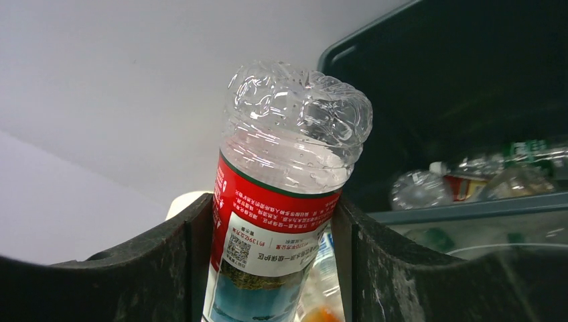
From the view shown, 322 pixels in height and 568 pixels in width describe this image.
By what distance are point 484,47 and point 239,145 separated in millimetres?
382

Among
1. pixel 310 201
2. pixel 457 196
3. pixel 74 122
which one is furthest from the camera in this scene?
pixel 74 122

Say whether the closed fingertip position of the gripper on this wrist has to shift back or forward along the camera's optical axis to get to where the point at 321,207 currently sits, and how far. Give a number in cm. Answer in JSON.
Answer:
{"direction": "back", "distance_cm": 3.2}

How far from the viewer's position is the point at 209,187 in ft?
2.783

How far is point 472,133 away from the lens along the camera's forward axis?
1.554 feet

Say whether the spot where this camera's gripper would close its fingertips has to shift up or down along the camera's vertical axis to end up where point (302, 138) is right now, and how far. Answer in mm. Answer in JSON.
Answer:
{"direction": "up", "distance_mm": 28}

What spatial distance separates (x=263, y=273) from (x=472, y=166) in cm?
48.6

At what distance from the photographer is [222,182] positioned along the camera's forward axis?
119 mm

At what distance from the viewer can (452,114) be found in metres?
0.450

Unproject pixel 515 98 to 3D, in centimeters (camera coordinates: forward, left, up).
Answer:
(40.6, -32.5, 9.1)

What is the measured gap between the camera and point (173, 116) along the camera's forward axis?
0.595m

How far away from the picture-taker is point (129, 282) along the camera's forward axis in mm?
59

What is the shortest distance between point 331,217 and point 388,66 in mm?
337

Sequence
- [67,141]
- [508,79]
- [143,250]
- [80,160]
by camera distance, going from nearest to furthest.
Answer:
[143,250] < [508,79] < [67,141] < [80,160]

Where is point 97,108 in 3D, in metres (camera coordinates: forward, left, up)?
(0.611, 0.401, 0.116)

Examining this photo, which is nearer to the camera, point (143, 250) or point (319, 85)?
point (143, 250)

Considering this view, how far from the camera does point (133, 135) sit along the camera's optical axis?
0.677 metres

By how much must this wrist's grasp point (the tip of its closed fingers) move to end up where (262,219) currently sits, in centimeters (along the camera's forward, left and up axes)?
(-3.6, 0.2, -0.3)

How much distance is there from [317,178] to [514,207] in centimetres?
14.5

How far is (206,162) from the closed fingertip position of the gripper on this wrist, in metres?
0.615

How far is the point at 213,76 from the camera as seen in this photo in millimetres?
491

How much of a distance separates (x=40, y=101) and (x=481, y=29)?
816mm

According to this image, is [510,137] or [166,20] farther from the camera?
[510,137]

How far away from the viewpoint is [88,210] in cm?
85.6

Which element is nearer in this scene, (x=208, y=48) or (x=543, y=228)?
(x=543, y=228)

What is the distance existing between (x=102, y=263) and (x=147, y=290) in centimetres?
1.1

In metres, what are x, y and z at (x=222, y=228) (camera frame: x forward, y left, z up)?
(0.123, 0.027, -0.028)
